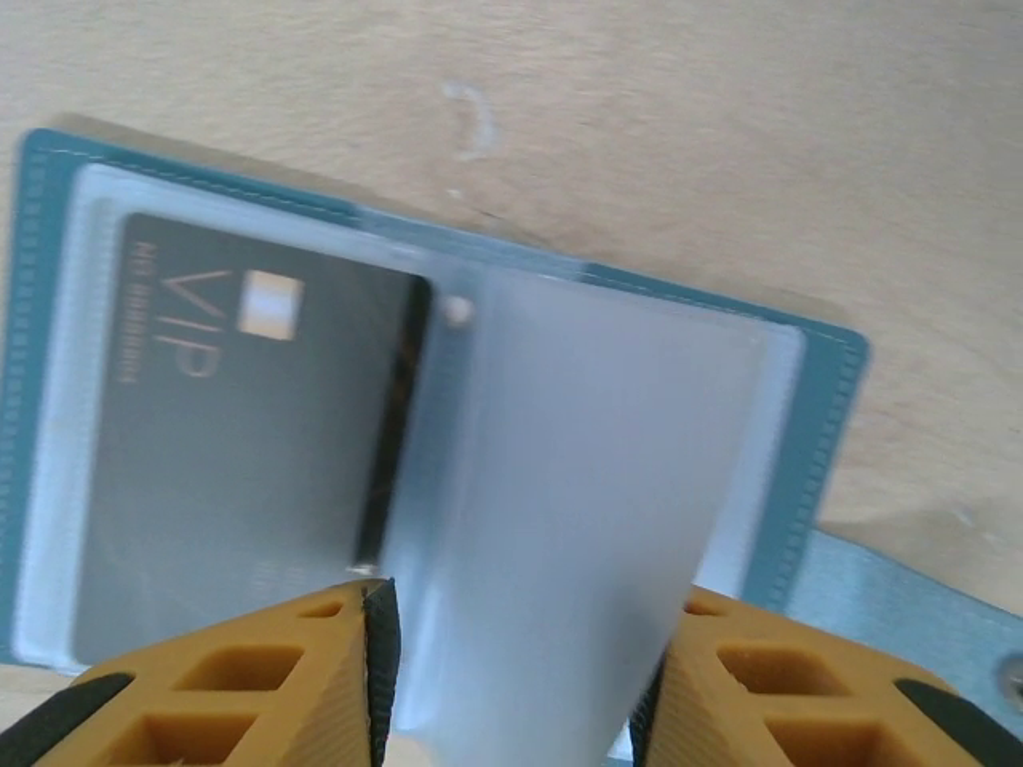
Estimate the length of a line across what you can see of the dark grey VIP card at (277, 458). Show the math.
Actual size ≈ 5.4 cm
Edges: (100, 435), (393, 473)
Size in pixels = √((393 − 100)² + (473 − 435)²) = 295 px
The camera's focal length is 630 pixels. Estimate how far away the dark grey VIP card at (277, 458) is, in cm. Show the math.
Distance = focal length × actual size ÷ size in pixels = 630 × 5.4 ÷ 295 = 11.5 cm
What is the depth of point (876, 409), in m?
0.130
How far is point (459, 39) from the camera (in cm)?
11.4
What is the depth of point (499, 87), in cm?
11.6
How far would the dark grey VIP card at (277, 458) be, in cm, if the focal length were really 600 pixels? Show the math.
Distance = focal length × actual size ÷ size in pixels = 600 × 5.4 ÷ 295 = 11.0 cm
